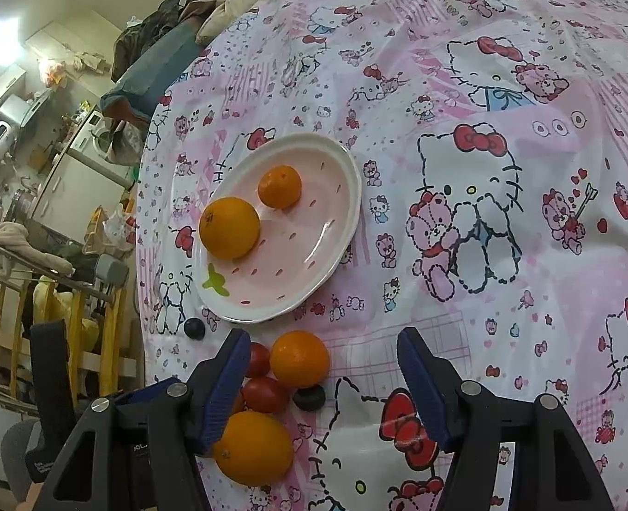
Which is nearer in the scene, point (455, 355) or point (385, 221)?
point (455, 355)

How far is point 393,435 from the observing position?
147mm

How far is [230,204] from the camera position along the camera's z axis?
26.4 cm

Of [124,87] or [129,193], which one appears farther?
[129,193]

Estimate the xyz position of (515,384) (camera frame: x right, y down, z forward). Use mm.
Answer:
(114, 73, 120)

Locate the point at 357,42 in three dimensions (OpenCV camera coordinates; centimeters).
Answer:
(6.2, -32.1, 33.7)

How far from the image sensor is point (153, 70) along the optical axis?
1.438 ft

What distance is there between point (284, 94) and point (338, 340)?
0.346m

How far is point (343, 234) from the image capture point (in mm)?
213

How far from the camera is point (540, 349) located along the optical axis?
121 millimetres

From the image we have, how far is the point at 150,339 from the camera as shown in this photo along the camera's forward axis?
302 millimetres

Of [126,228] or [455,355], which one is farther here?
[126,228]

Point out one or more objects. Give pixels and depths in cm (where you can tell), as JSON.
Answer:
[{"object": "pink cartoon-print cloth", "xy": [520, 185], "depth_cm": 15.8}, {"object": "dark grape", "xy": [310, 398], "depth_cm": 18.7}, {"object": "wooden rail", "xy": [47, 302]}]

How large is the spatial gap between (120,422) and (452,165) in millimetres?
240

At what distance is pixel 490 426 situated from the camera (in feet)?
0.178

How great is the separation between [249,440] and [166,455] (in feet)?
0.462

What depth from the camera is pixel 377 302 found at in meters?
0.196

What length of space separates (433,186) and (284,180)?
0.135 metres
